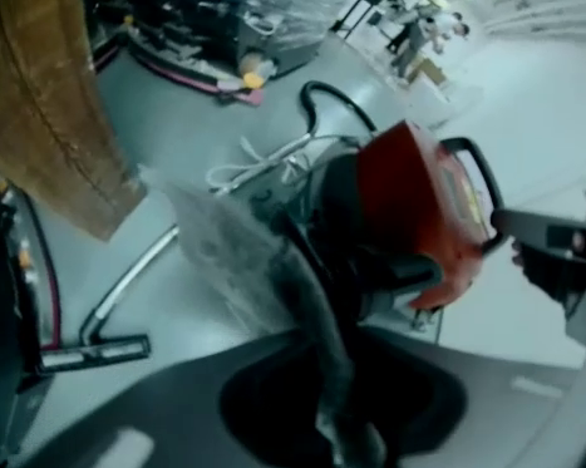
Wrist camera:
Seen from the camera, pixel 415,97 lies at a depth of 177 cm.
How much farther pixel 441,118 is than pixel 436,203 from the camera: 166 cm.
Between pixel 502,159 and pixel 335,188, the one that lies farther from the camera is pixel 502,159.
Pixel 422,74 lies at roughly 186 cm from the camera.
